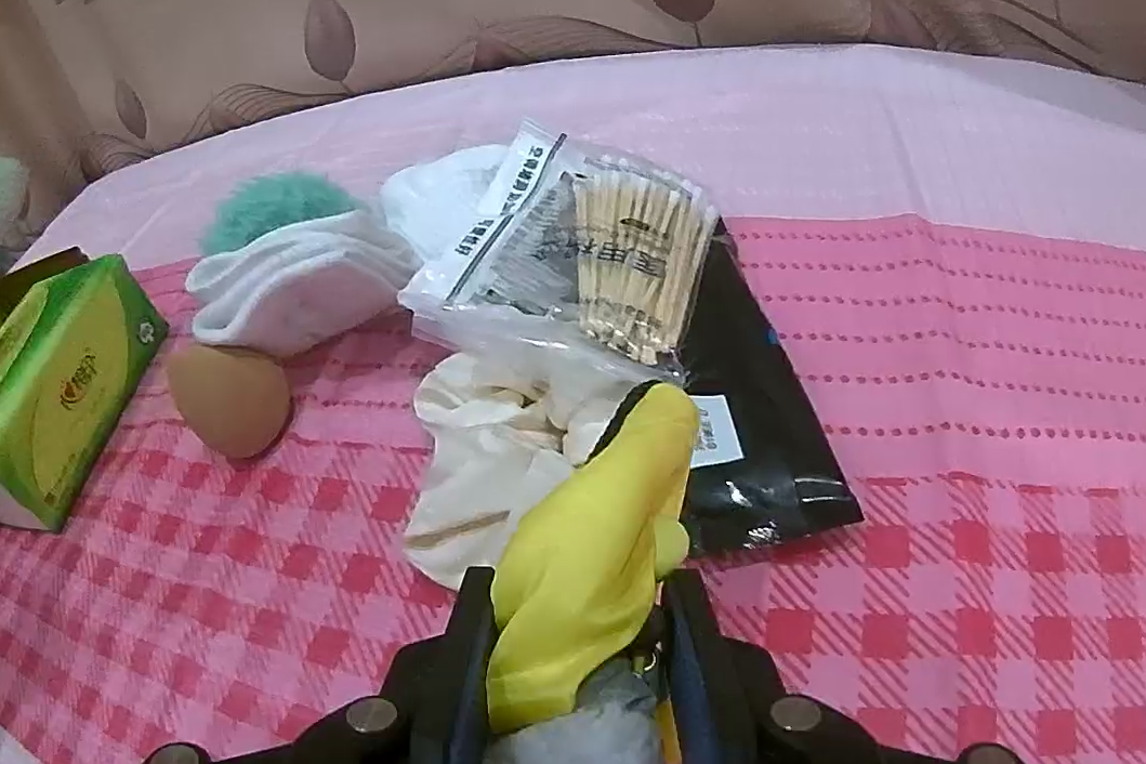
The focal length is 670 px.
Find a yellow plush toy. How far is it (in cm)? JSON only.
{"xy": [583, 564], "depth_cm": 9.9}
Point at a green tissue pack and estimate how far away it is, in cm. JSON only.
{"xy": [24, 427], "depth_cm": 21.7}
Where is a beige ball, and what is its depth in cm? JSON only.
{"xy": [228, 393], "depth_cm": 22.1}
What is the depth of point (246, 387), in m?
0.224
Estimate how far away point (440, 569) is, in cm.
17.5
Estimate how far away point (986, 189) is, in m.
0.258
